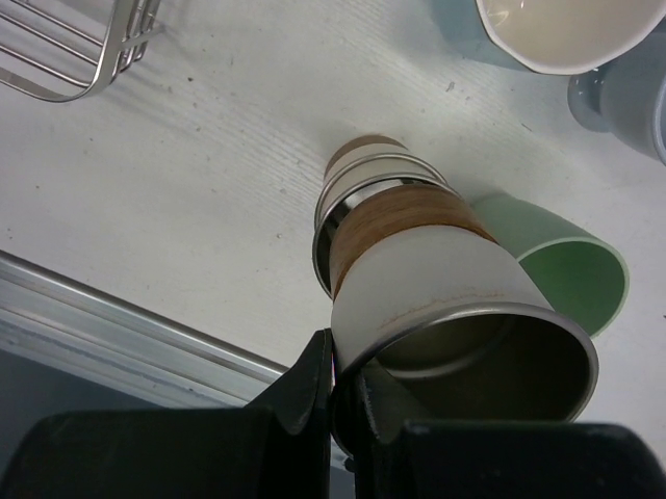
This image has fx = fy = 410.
The distance from the camera to the surface at (x=200, y=33) comes out to 248 mm.
The distance from the camera to the surface at (x=469, y=69) comes out to 265 mm.
The distance from the camera to the surface at (x=606, y=80) comes out to 236 mm.
The distance from the camera to the surface at (x=586, y=26) comes out to 171 mm.
The distance from the camera to the surface at (x=135, y=156) comes out to 283 mm.
The distance from the camera to the metal rail at (x=105, y=323) comes out to 346 mm.
Checking the beige tumbler at (x=437, y=282) against the surface at (x=553, y=137), the one with less depth is the beige tumbler at (x=437, y=282).
The surface at (x=575, y=122) has a depth from the camera of 285 mm.
